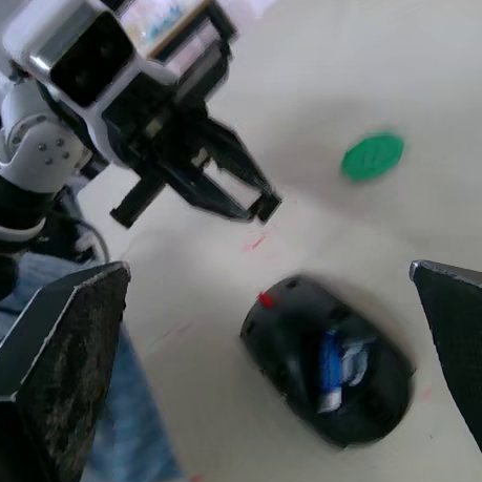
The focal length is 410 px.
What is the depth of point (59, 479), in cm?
6.2
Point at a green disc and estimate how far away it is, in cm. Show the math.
Pixel: (378, 152)
Opposite edges: (346, 175), (399, 137)
Apparent span = √((399 - 346)² + (175 - 137)²) = 65 px
Physical span ≈ 4.4 cm
Distance from the camera = focal length × physical span / apparent span = 410 × 4.4 / 65 = 27.8 cm
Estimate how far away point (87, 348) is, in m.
0.074
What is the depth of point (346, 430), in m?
0.180
